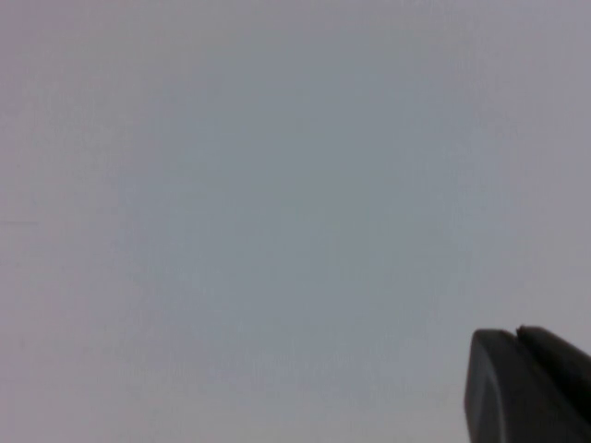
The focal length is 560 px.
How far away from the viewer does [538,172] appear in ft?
1.477

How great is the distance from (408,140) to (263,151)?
0.384 feet

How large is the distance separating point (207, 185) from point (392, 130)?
0.157 metres

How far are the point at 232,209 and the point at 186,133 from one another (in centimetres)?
7.1

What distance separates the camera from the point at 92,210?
0.466 metres

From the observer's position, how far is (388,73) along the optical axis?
44.8cm

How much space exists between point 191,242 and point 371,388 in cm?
19.2

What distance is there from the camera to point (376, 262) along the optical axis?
0.460 metres

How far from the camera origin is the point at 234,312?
0.467m

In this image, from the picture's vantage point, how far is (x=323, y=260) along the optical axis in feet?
1.513

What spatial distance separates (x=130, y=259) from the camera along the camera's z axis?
0.467 meters

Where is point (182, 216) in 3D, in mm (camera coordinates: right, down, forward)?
(-95, -9, 463)

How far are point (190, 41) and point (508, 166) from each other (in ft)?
0.893

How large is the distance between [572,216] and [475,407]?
388 mm

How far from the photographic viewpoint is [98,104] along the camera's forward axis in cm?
45.8

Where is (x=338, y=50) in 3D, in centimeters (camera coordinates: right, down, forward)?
(3.2, -14.0, 44.7)

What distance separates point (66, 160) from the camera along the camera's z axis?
46.3cm

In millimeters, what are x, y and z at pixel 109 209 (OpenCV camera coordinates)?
(-155, -15, 465)
